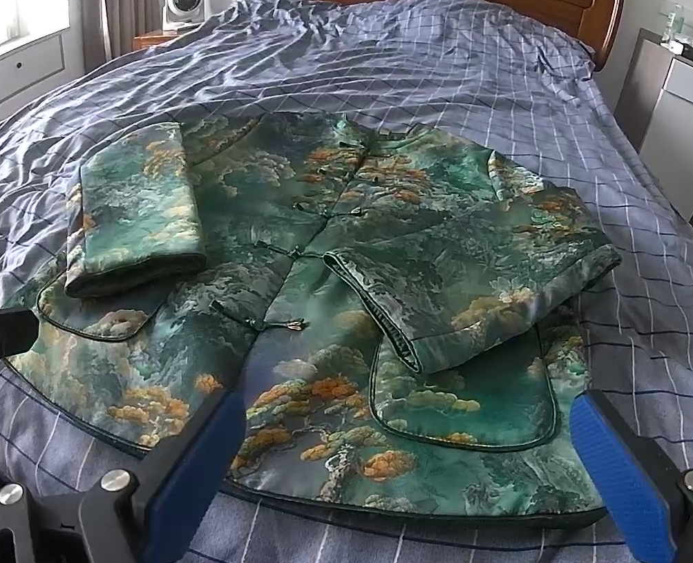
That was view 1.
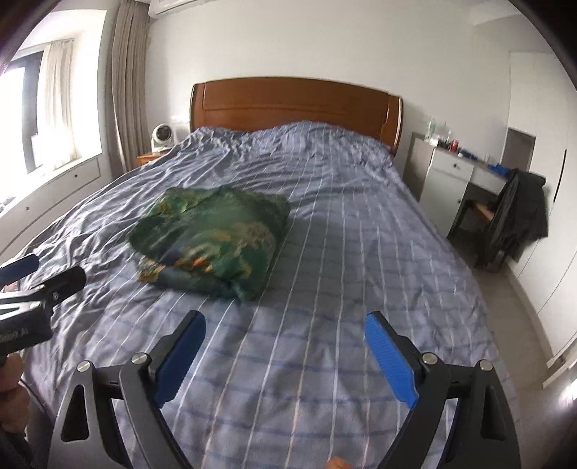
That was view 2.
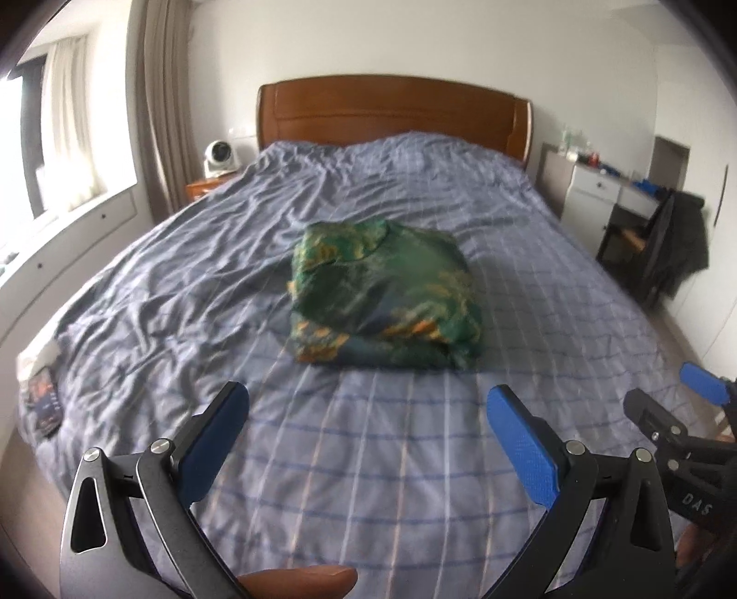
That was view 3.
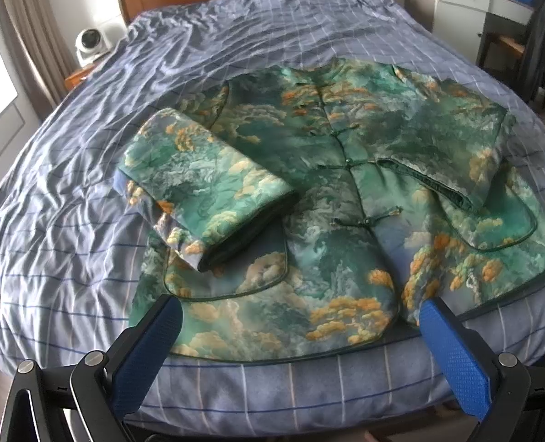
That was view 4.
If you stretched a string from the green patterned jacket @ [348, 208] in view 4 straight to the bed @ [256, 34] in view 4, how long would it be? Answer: About 91.2 cm apart.
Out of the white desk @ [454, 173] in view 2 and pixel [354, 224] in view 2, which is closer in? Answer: Pixel [354, 224] in view 2, I think.
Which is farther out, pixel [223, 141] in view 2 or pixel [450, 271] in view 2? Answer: That would be pixel [223, 141] in view 2.
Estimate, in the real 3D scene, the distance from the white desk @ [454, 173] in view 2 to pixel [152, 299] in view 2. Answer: Just about 185.9 cm.
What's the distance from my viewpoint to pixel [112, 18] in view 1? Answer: It's roughly 178.1 cm from the lens.
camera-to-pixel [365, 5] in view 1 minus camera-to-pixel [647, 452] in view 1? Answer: Around 142.9 cm deeper.
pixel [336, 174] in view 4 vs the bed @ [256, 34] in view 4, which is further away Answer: The bed @ [256, 34] in view 4 is deeper.
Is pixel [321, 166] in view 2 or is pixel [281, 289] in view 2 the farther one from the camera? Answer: Pixel [321, 166] in view 2 is deeper.
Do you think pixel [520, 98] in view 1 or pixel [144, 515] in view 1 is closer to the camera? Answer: Pixel [144, 515] in view 1 is nearer the lens.
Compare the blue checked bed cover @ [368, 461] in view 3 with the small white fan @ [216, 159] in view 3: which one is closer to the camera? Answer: I'd say the blue checked bed cover.
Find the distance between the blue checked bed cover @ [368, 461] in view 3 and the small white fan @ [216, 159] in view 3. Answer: It's about 216.4 cm.
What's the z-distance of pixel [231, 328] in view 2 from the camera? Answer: Somewhere near 31.7 cm.
